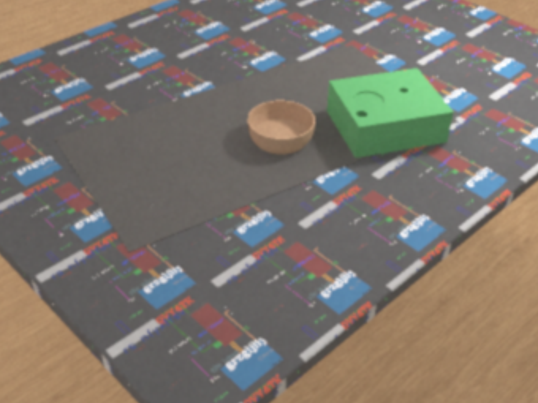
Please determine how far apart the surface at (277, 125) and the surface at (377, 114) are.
around 17 cm

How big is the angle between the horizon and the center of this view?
around 42 degrees

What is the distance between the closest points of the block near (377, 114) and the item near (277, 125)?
around 4 cm

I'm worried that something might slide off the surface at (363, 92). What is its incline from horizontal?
around 5 degrees

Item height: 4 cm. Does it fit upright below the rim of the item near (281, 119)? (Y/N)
N

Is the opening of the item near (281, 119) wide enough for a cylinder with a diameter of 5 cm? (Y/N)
Y

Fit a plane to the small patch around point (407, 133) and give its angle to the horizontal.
around 90 degrees

